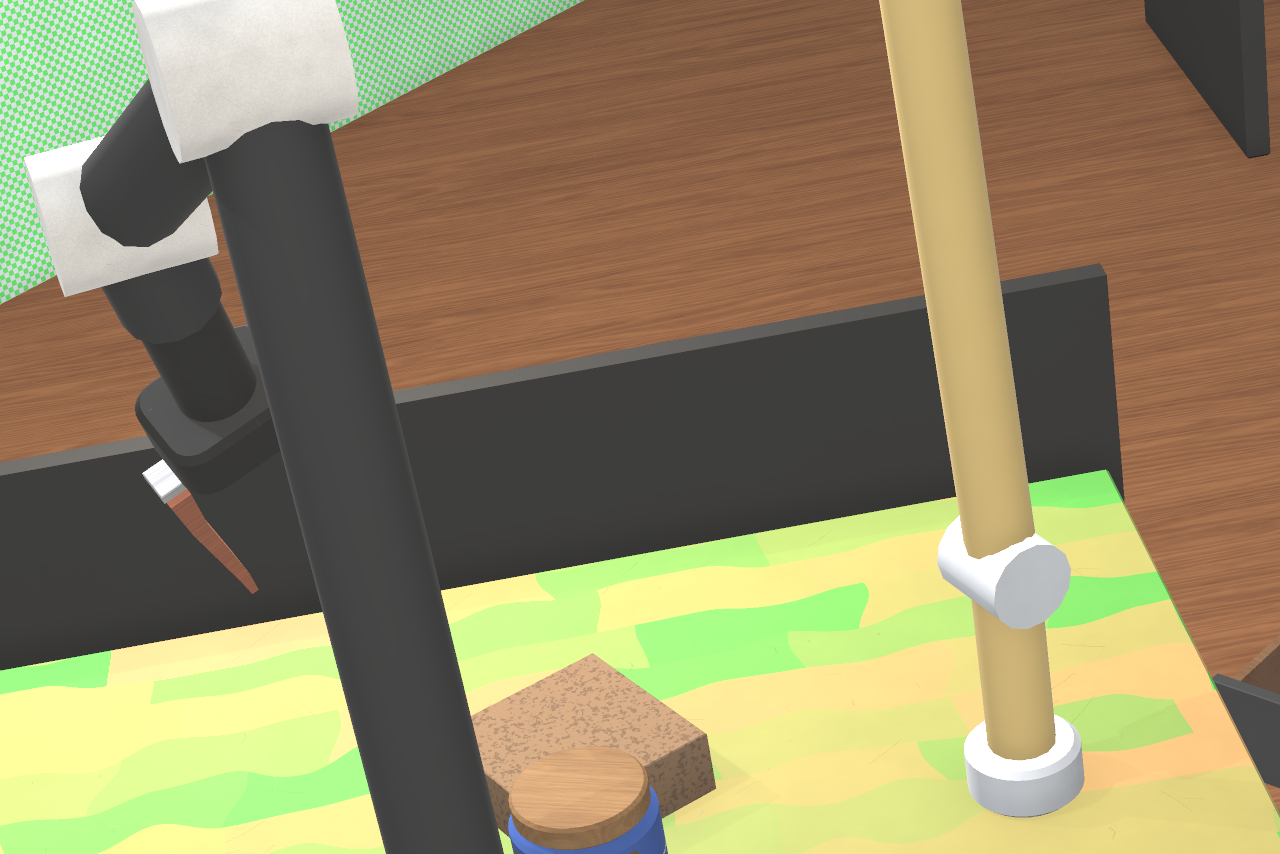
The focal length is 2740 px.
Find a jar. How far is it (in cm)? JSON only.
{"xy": [585, 805], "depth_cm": 150.3}
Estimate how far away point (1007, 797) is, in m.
1.66
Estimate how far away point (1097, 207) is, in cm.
380.0
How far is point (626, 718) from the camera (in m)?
1.75
